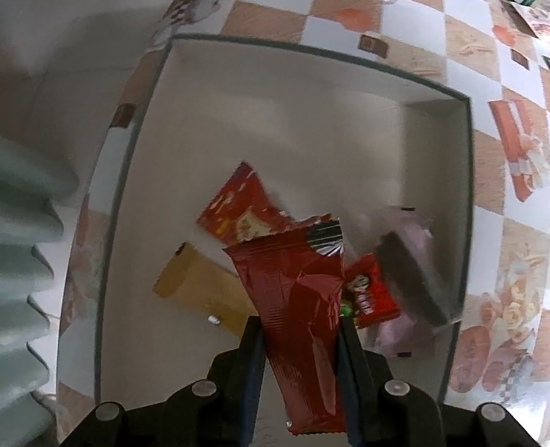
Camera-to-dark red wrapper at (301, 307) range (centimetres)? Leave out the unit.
10.5
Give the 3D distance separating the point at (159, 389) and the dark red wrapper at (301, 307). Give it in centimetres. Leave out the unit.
13.2
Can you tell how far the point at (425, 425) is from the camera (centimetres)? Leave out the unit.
5.7
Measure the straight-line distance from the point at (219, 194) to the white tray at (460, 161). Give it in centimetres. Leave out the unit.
15.3
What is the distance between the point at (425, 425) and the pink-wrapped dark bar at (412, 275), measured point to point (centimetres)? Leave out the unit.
12.7
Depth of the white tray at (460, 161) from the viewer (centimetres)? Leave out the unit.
18.6
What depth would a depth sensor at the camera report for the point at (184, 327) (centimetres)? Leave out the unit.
18.4
